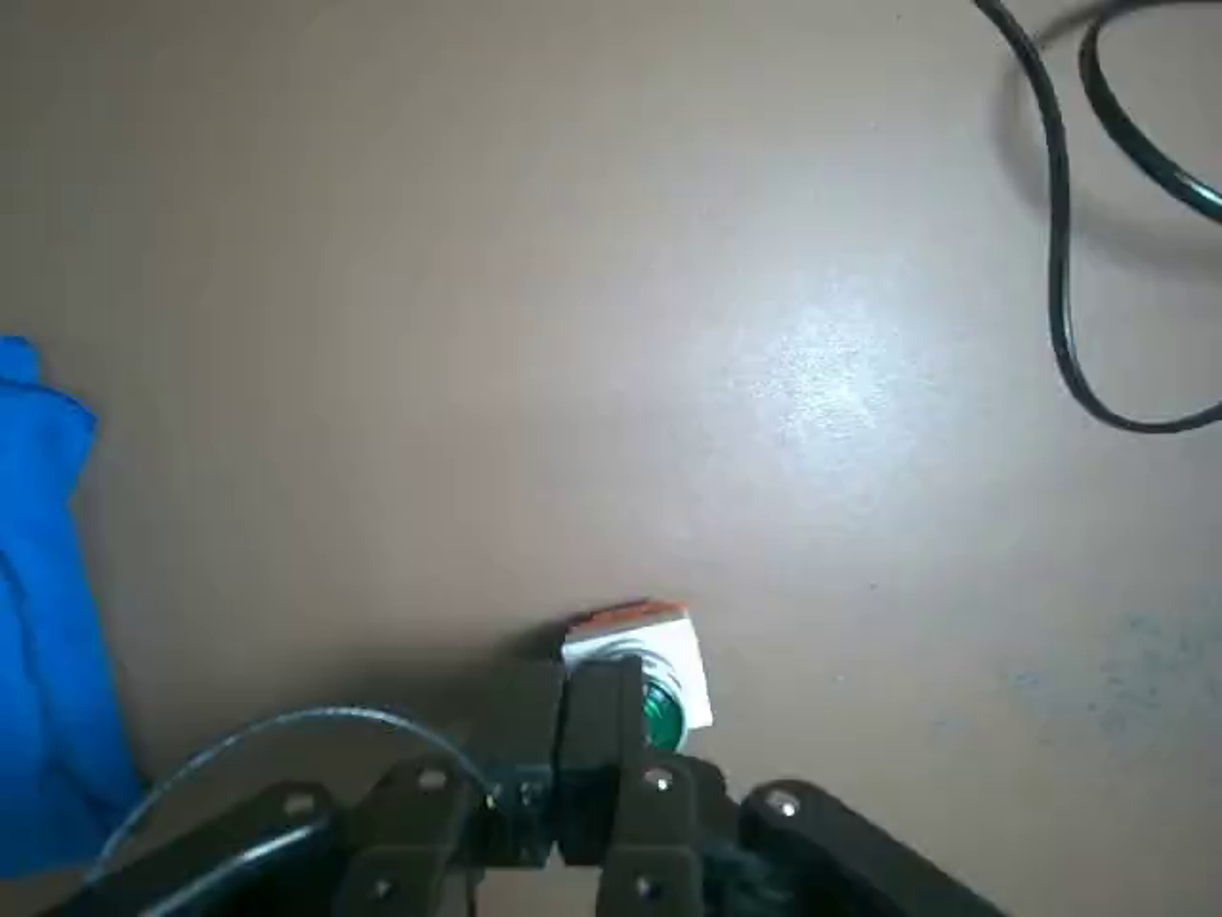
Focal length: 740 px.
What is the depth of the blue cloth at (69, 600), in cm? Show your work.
Actual size ≈ 15.2 cm
Endpoints: (69, 398), (69, 862)
Size in the image = 862 - 398 = 464 px
Distance from the camera = focal length * actual size / size in the image = 740 * 15.2 / 464 = 24.2 cm
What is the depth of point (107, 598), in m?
0.252
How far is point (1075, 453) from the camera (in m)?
0.238
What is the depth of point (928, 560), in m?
0.243
